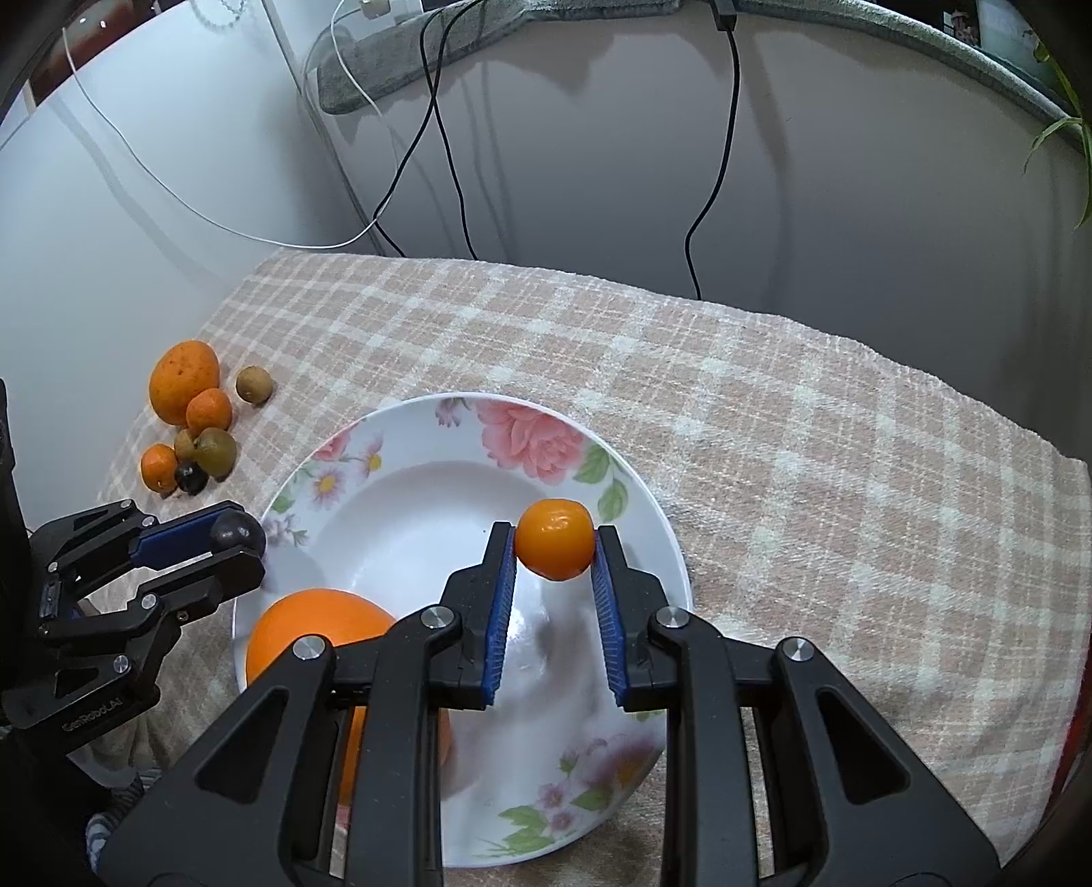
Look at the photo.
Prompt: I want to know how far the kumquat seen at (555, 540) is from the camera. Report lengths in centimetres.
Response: 10.9

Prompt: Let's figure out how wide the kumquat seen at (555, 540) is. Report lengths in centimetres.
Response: 2.2

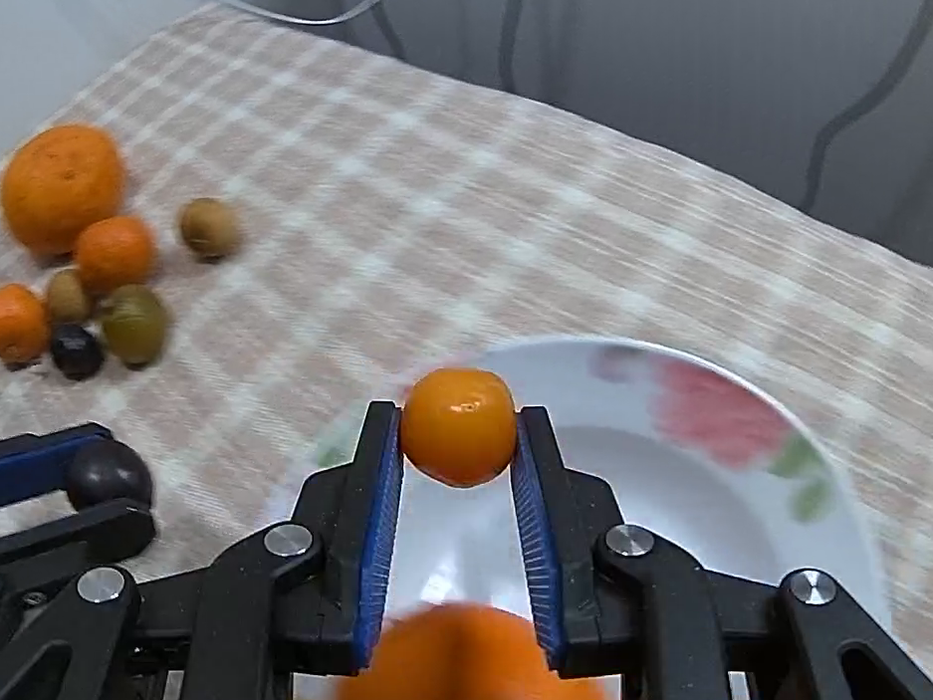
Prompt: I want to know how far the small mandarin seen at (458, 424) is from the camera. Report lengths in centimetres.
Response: 11.0

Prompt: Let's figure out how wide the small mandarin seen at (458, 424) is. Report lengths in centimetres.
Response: 2.2

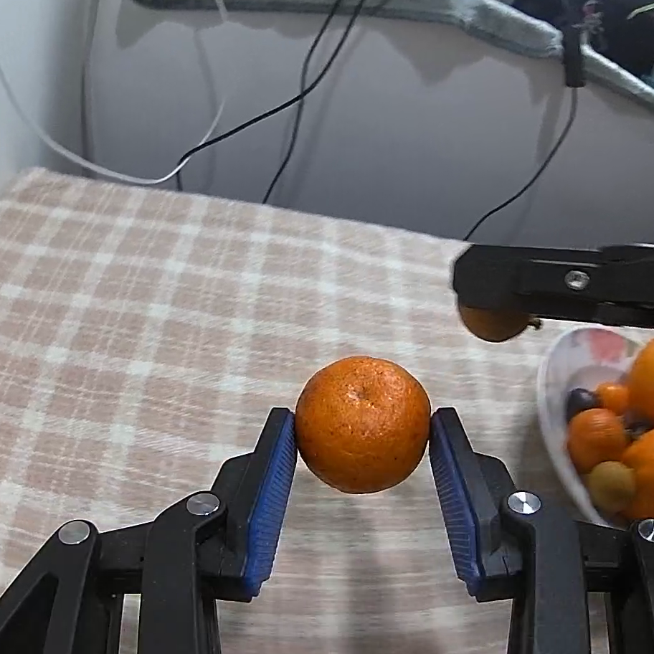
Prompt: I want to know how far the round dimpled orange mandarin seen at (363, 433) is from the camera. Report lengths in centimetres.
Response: 10.7

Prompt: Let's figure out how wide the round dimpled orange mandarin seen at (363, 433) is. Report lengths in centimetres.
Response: 3.6

